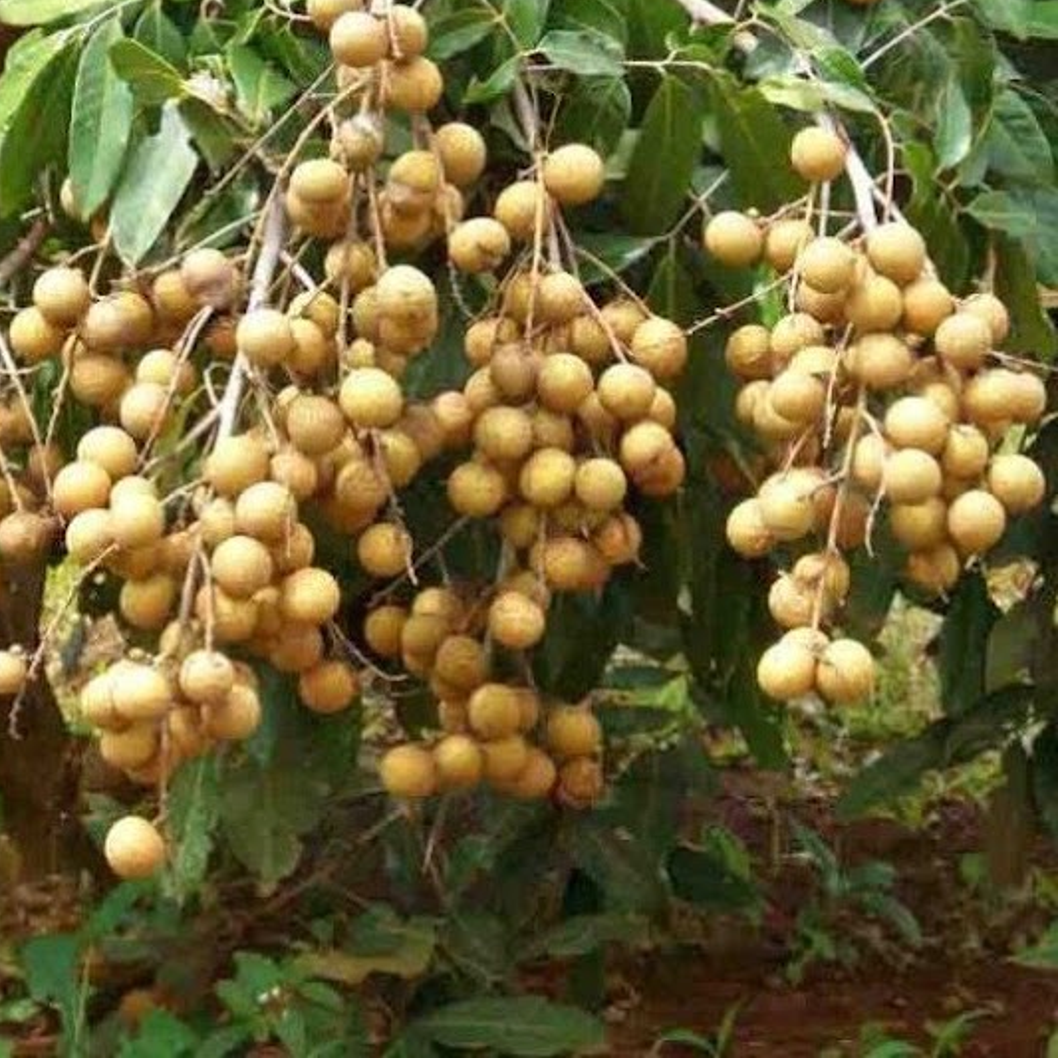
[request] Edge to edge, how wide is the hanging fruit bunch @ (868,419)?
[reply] 0.12 metres.
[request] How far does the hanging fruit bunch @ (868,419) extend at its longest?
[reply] 0.22 metres.
